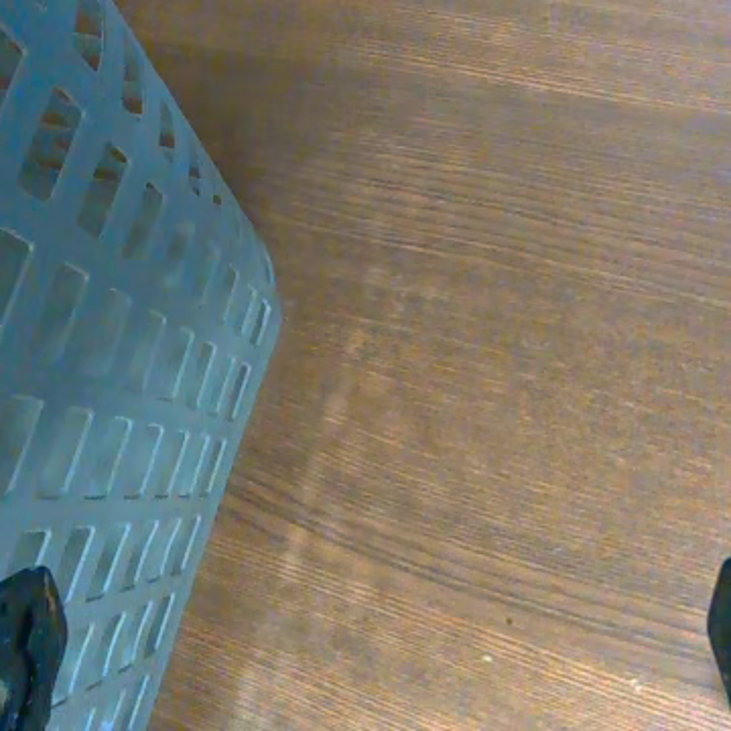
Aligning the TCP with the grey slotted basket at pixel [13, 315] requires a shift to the left.
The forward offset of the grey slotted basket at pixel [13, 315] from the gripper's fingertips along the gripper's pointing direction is 3.1 inches.
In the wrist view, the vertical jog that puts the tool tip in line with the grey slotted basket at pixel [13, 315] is 0.5 inches up.
